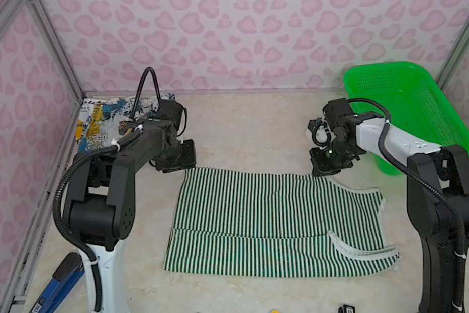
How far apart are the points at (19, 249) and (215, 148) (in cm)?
56.3
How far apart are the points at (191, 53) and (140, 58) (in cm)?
15.9
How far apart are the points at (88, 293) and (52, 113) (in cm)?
69.0
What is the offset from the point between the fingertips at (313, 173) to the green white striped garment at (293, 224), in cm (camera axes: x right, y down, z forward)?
-6.4, 11.6, -7.7
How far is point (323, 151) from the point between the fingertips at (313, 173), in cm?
11.1
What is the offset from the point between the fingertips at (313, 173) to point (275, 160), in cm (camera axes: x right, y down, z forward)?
-9.6, -3.0, 5.0
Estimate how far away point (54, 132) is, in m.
1.143
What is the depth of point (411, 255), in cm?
88.9
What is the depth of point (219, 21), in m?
1.071
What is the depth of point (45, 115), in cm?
110.0
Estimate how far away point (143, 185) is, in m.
1.014
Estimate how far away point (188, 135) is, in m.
1.123
